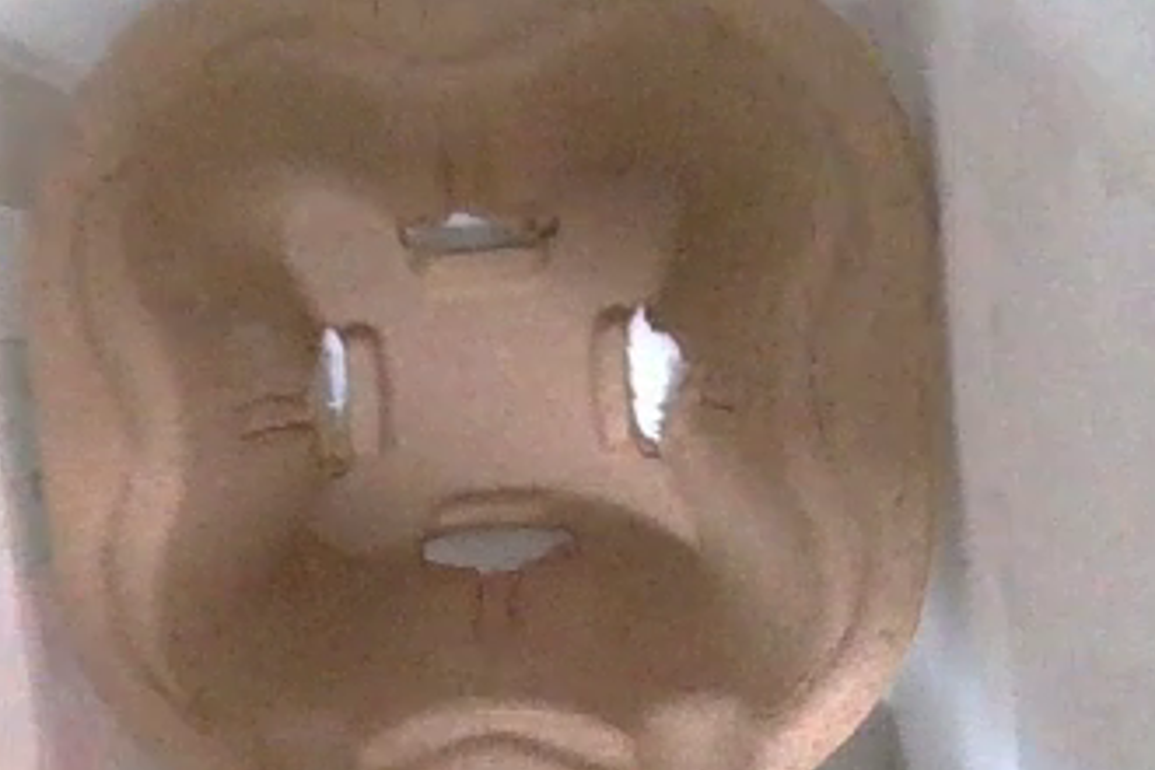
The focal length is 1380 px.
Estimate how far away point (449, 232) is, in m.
0.189
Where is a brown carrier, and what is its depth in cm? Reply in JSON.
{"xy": [491, 554], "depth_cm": 19.8}
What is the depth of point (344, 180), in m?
0.177
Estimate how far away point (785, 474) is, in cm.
16.3
